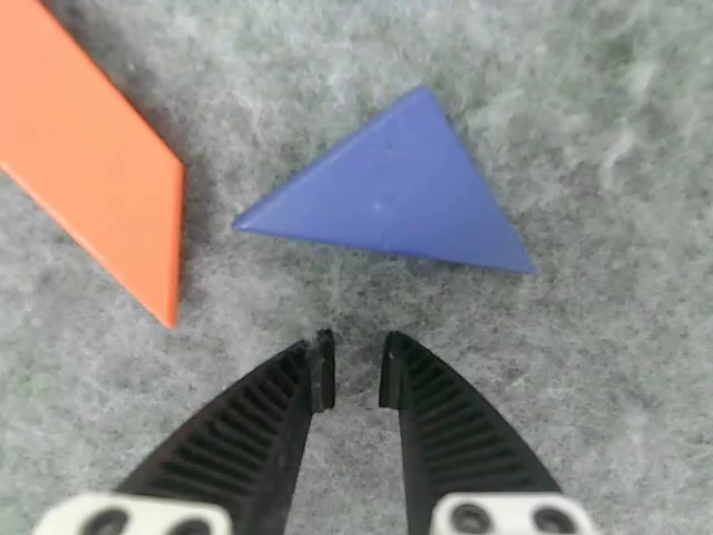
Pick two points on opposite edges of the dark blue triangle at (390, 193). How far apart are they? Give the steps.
True span ≈ 3.1 cm
Edges: (382, 251), (405, 94)
Apparent span = √((405 − 382)² + (251 − 94)²) = 159 px
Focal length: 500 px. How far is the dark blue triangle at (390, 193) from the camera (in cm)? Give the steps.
Depth = focal length × true span ÷ apparent span = 500 × 3.1 ÷ 159 = 9.7 cm
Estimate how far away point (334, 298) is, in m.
0.120
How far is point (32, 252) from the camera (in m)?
0.111
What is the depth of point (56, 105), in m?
0.094
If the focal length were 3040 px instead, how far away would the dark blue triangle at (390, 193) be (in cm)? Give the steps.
Depth = focal length × true span ÷ apparent span = 3040 × 3.1 ÷ 159 = 59.3 cm
